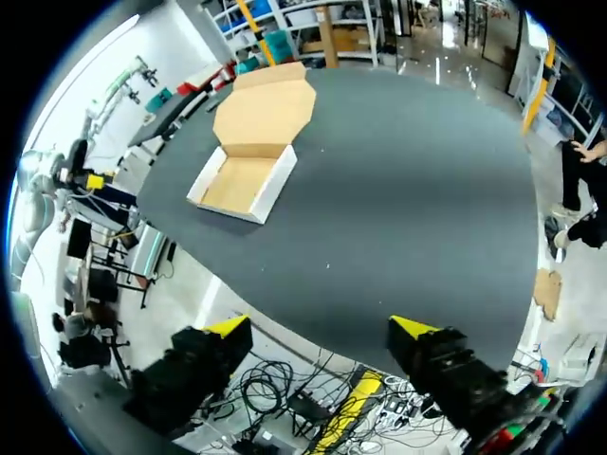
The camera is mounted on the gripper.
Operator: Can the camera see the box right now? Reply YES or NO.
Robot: YES
